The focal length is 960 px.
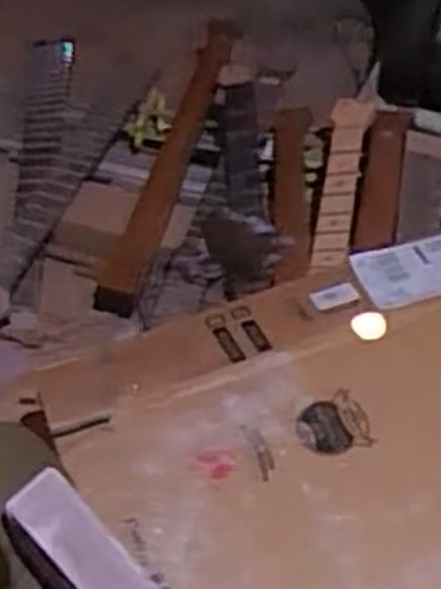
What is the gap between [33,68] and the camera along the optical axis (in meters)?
1.644

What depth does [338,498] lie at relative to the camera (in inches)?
30.10

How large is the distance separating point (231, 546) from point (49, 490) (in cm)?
27.8

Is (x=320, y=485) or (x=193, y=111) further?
(x=193, y=111)

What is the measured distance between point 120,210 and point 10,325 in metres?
0.235

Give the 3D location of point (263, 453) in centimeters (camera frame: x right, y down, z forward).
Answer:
(3.6, 13.1, 79.1)

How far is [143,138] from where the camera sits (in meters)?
1.499

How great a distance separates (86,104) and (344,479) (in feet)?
3.178

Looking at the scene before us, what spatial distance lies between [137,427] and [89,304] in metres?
0.577

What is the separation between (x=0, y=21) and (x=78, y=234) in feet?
1.502

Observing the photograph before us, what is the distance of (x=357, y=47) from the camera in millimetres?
1802

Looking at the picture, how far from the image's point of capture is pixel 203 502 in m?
0.766

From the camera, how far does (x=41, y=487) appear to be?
1.651ft

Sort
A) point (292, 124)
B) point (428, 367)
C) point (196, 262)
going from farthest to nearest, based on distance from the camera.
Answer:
point (292, 124), point (196, 262), point (428, 367)

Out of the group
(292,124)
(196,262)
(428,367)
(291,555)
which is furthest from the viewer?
(292,124)

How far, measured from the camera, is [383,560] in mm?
733

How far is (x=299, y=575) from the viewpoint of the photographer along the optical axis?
2.394ft

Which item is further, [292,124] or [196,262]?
[292,124]

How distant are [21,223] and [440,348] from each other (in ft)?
2.419

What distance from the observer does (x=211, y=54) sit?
1492mm

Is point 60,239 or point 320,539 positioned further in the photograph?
point 60,239

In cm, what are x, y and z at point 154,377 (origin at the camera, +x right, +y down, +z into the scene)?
(-6.0, 7.6, 88.2)

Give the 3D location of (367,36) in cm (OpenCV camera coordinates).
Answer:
(25.4, -44.5, 178.5)
